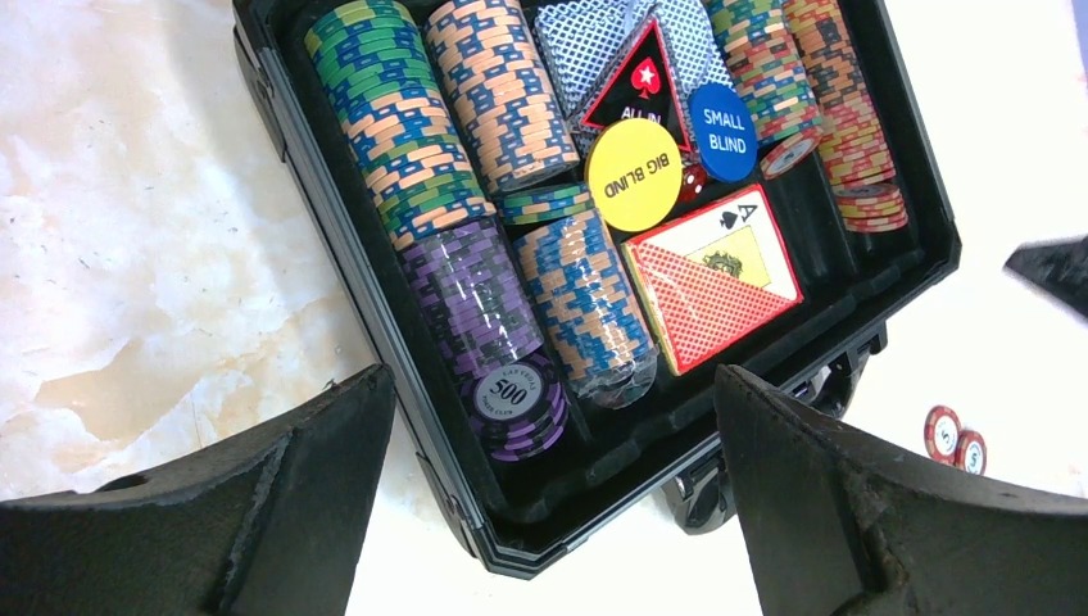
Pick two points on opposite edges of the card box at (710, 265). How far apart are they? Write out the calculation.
Actual size ≈ 6.5 cm
Edges: (688, 213), (742, 338)
Apparent size = √((742 - 688)² + (338 - 213)²) = 136 px
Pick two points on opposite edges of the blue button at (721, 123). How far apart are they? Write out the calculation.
Actual size ≈ 4.9 cm
Edges: (712, 82), (735, 181)
Apparent size = √((735 - 712)² + (181 - 82)²) = 102 px
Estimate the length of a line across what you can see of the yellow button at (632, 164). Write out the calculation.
Actual size ≈ 4.7 cm
Edges: (617, 121), (654, 225)
Apparent size = √((654 - 617)² + (225 - 121)²) = 110 px
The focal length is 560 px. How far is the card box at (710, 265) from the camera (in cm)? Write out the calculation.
Distance from the camera = focal length × actual size / apparent size = 560 × 6.5 / 136 = 26.8 cm
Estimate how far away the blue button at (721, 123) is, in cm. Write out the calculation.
Distance from the camera = focal length × actual size / apparent size = 560 × 4.9 / 102 = 26.9 cm
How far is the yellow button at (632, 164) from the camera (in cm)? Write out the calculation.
Distance from the camera = focal length × actual size / apparent size = 560 × 4.7 / 110 = 23.9 cm
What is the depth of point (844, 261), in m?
0.312
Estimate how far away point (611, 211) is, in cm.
23.5
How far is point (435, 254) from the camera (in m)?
0.188
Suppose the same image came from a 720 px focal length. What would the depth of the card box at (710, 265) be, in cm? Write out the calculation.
Distance from the camera = focal length × actual size / apparent size = 720 × 6.5 / 136 = 34.4 cm
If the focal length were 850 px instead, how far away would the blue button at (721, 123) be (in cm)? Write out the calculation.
Distance from the camera = focal length × actual size / apparent size = 850 × 4.9 / 102 = 40.8 cm
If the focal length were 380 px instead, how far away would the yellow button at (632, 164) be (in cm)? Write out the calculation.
Distance from the camera = focal length × actual size / apparent size = 380 × 4.7 / 110 = 16.2 cm
